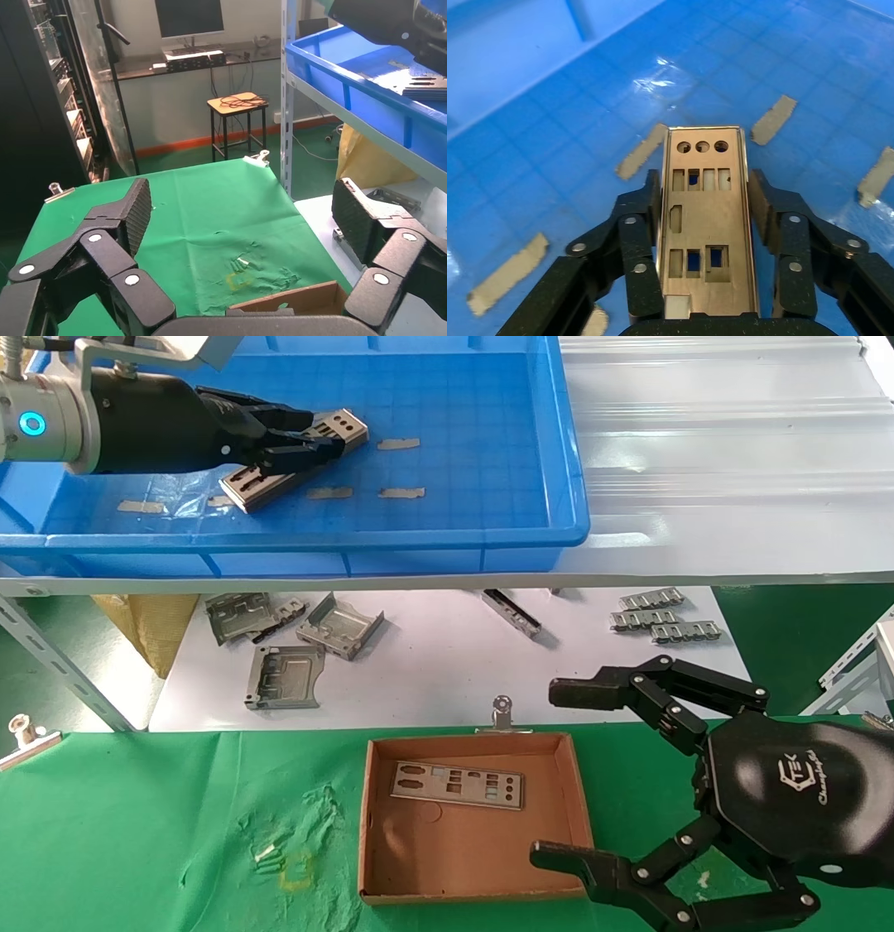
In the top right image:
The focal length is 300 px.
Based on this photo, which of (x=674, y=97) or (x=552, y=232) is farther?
(x=674, y=97)

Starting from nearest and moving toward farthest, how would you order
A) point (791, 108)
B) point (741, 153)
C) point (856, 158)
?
point (741, 153), point (856, 158), point (791, 108)

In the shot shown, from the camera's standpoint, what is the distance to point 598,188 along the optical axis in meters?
0.214

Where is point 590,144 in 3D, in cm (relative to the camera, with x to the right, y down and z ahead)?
(-6.1, -1.8, 23.6)

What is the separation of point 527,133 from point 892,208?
27.0 centimetres

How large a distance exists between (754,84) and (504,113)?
0.214 metres

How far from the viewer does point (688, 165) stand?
179 millimetres

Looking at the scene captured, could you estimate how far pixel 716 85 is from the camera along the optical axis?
25.4cm

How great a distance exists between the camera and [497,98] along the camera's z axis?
0.270 metres

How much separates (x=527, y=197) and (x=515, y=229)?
23 millimetres

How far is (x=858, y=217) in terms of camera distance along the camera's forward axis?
18.6cm

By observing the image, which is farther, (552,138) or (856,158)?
(552,138)

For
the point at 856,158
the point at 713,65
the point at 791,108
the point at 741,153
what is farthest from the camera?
the point at 713,65

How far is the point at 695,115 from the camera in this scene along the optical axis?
0.240 meters

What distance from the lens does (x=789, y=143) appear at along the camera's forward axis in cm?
21.9

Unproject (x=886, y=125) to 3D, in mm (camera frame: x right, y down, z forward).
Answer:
(160, -31, 216)

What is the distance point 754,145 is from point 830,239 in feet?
0.407

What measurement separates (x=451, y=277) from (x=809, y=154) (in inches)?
9.85

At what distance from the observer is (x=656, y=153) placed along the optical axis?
0.224 metres

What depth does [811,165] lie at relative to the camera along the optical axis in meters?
0.208

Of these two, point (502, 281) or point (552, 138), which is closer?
point (502, 281)

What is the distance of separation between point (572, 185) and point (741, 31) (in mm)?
210

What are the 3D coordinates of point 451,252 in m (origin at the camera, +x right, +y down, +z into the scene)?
(-0.143, 0.056, 0.204)
